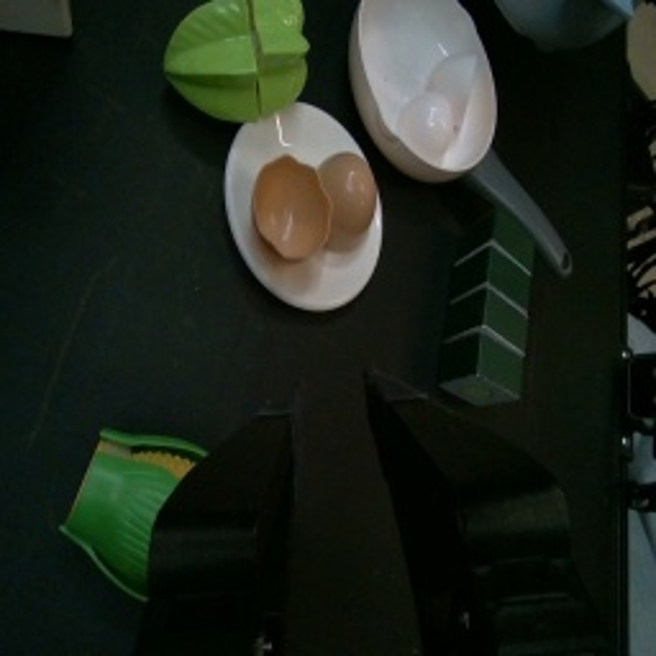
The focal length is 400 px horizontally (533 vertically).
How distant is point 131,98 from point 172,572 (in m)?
0.217

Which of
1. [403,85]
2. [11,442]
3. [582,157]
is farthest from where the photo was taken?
[582,157]

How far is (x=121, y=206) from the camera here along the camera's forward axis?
0.688 feet

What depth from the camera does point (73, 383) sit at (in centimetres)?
18.8

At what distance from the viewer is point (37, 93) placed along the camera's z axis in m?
0.203

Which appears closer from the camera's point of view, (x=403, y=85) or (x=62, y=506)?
(x=62, y=506)

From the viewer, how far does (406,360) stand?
10.47 inches

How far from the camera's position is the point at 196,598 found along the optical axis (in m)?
0.069

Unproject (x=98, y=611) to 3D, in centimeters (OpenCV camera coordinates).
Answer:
(-10.4, 9.5, 18.0)

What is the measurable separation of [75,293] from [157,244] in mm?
43

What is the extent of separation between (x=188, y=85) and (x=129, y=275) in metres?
0.084

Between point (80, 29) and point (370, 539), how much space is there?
26.9cm

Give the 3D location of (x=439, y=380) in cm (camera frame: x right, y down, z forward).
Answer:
(7.5, 2.5, 27.3)

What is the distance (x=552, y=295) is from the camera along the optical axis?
336 mm

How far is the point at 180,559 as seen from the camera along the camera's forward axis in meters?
0.069

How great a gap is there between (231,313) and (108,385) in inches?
2.62

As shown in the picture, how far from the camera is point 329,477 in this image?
23.2cm

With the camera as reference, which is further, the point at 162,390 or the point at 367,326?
the point at 367,326

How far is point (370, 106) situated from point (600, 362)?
10.27 inches

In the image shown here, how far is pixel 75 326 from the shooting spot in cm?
19.3

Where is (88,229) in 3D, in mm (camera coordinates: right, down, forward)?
(-122, -39, 202)

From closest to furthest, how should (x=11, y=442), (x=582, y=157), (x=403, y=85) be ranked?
(x=11, y=442) < (x=403, y=85) < (x=582, y=157)
